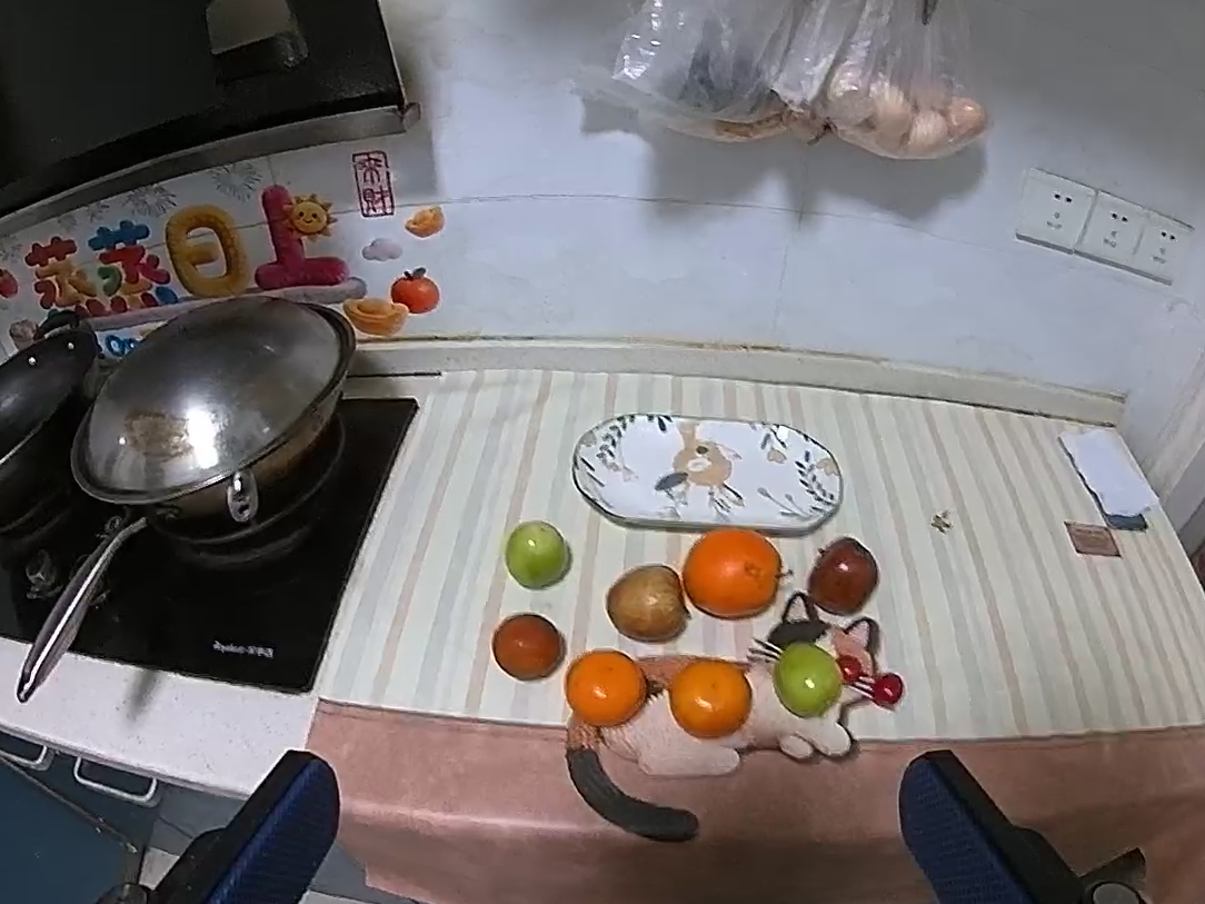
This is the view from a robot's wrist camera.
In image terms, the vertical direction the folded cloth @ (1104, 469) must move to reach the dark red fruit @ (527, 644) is down.
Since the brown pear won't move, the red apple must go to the left in the image to meet it.
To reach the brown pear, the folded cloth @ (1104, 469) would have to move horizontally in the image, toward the left.
